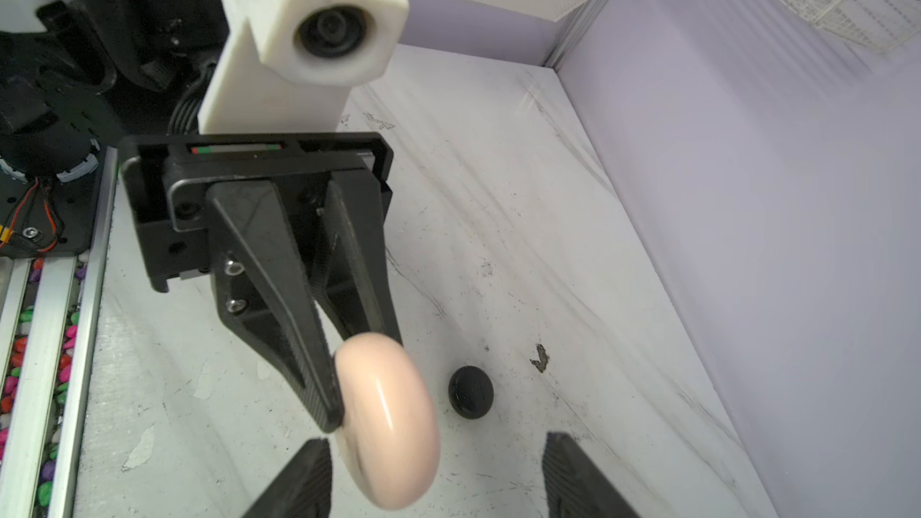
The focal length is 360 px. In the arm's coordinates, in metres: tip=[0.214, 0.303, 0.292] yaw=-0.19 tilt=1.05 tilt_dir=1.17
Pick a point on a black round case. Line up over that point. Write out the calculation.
Black round case: pixel (470, 390)
Spot straight below the gripper: (424, 454)
Gap right in the picture ≈ 0.135 m
Gap up in the picture ≈ 0.070 m
Picture right, in the arm's axes = (cos(yaw), sin(yaw)) = (cos(-0.19), sin(-0.19)) = (0.982, -0.189)
Picture up, in the arm's axes = (-sin(yaw), cos(yaw)) = (0.189, 0.982)
Move = gap right × picture right + gap up × picture up = 0.135 × (0.982, -0.189) + 0.070 × (0.189, 0.982) = (0.146, 0.043) m
New position = tip + move = (0.214, 0.303) + (0.146, 0.043) = (0.360, 0.346) m
Distance to move = √(0.146² + 0.043²) = 0.152 m
Already lined up (within 0.02 m)? 0.152 ≥ 0.02, so no
